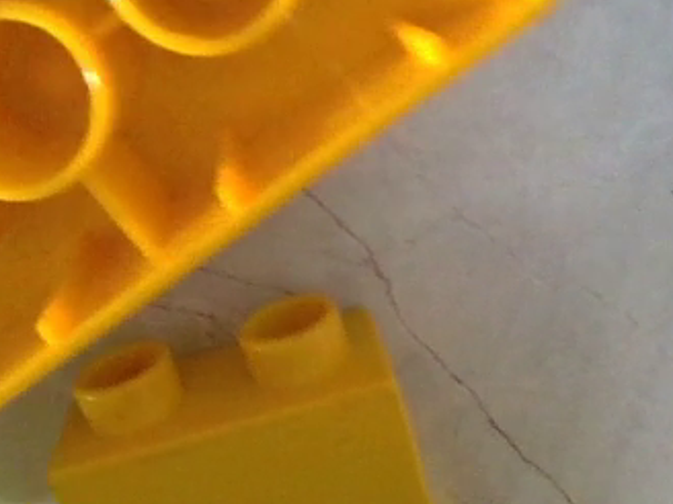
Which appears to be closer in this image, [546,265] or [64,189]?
[64,189]

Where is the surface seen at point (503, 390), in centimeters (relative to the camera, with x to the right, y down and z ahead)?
(1.7, 1.5, 8.7)

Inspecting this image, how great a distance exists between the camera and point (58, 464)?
6.9 centimetres

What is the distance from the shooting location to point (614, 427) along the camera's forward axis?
0.296 ft

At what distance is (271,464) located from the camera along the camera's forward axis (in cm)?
7.1

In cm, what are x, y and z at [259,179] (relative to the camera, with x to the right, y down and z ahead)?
(-0.5, -0.5, 5.4)

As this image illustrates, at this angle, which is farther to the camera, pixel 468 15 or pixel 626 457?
pixel 626 457

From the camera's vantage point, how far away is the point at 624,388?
3.49 inches

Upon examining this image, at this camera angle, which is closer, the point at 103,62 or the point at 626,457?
the point at 103,62

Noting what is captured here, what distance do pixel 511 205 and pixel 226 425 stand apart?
0.113 feet

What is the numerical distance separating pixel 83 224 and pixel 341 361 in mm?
27

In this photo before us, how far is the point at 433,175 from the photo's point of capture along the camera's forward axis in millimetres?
78

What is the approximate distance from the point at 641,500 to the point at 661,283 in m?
0.027

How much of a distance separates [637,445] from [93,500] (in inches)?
2.30

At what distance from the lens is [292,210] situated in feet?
0.253

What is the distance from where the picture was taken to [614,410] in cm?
8.9

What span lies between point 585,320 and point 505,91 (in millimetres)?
26

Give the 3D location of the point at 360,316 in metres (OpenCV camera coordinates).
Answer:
(0.002, 0.006, 0.080)

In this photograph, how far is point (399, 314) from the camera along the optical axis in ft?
0.270

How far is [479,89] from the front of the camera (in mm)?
75
